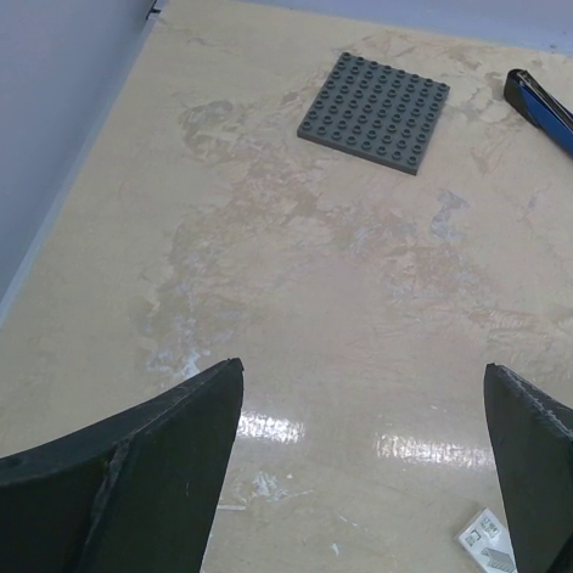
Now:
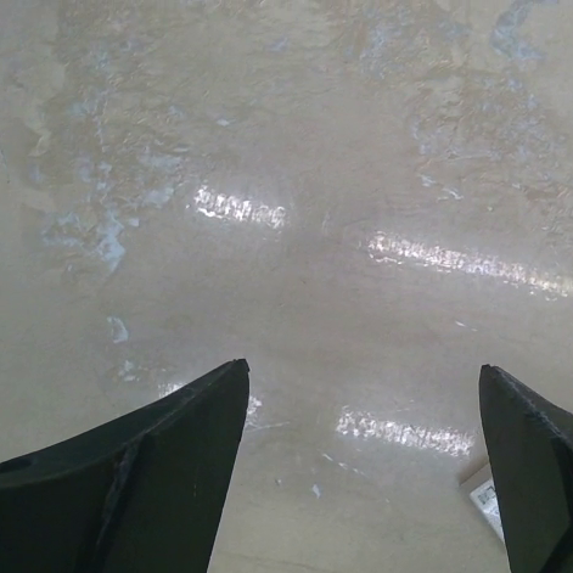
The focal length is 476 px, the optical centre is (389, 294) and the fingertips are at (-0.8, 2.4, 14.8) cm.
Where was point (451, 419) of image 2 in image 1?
[438, 482]
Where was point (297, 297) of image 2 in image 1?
[315, 395]
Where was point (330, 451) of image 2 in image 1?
[345, 514]
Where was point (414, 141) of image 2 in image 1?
[388, 291]
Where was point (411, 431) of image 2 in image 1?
[408, 493]
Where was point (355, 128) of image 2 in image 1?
[349, 286]
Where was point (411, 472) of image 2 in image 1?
[411, 529]
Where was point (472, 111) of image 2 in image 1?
[424, 270]
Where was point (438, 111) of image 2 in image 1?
[402, 272]
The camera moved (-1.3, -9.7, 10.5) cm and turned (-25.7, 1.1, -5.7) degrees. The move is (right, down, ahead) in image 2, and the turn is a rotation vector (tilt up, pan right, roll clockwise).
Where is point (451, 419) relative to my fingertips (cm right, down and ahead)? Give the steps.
Same point in image 1: (438, 482)
Lens distortion: small
Corrected for the turn = (438, 482) rotated by (25.7, -1.1, 5.7) degrees = (418, 263)
Shift in y = 263 - 419 = -156 px
Pixels from centre = 263 - 294 = -31 px
Depth = (focal length · move down - pixels from centre · move ahead) / shift = (476 · (-9.7) - (-31) · 10.5) / (-156) = (-4617.2 - (-325.5)) / (-156) = -4291.7 / (-156) = 27.5 cm
Right of the camera = (x - centre x) · depth / focal length = (451 - 389) · 27.5 / 476 = 3.6 cm
Down from the camera = (y - centre y) · depth / focal length = (419 - 294) · 27.5 / 476 = 7.2 cm
From the fingertips = (right, down, depth) - fingertips = (3.6, 7.2, 27.5) - (-0.8, 2.4, 14.8) = (4.4, 4.8, 12.7) cm
Between the fingers? no
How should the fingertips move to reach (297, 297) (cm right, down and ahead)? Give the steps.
Same point in image 1: (315, 395)
Lens distortion: small
Corrected for the turn = (315, 395) rotated by (25.7, -1.1, 5.7) degrees = (306, 170)
Shift in y = 170 - 297 = -127 px
Pixels from centre = 170 - 294 = -124 px
Depth = (focal length · move down - pixels from centre · move ahead) / shift = (476 · (-9.7) - (-124) · 10.5) / (-127) = (-4617.2 - (-1302)) / (-127) = -3315.2 / (-127) = 26.1 cm
Right of the camera = (x - centre x) · depth / focal length = (297 - 389) · 26.1 / 476 = -5.0 cm
Down from the camera = (y - centre y) · depth / focal length = (297 - 294) · 26.1 / 476 = 0.2 cm
From the fingertips = (right, down, depth) - fingertips = (-5.0, 0.2, 26.1) - (-0.8, 2.4, 14.8) = (-4.2, -2.2, 11.3) cm
Between the fingers? no
